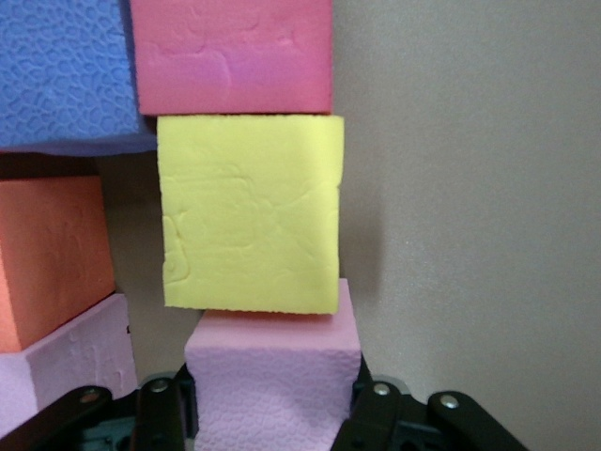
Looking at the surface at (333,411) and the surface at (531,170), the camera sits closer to the surface at (333,411).
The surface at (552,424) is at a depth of 7 inches.
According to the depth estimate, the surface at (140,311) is 7 inches from the camera.
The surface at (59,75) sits 4 inches from the camera.
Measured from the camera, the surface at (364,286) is 7 inches away.
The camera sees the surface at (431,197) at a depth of 7 inches.
